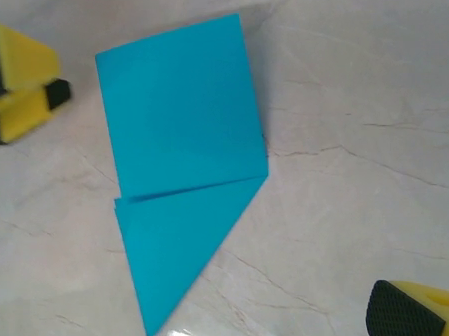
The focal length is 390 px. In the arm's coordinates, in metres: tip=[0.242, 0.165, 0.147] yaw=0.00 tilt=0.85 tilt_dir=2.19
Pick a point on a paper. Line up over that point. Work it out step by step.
Paper: at (182, 117)
Spot straight below the gripper: (321, 263)
Error right in the image ≈ -0.071 m
Error up in the image ≈ 0.087 m
Image right, in the arm's axes = (cos(yaw), sin(yaw)) = (cos(0.00), sin(0.00)) = (1.000, 0.000)
Image up, in the arm's axes = (-sin(yaw), cos(yaw)) = (0.000, 1.000)
Move = error right × image right + error up × image up = -0.071 × (1.000, 0.000) + 0.087 × (0.000, 1.000) = (-0.071, 0.087) m
Target = tip + move = (0.242, 0.165) + (-0.071, 0.087) = (0.171, 0.252) m
Length of the move = √((-0.071)² + 0.087²) = 0.112 m
Lined up before the move (within 0.02 m)? 0.112 ≥ 0.02, so no
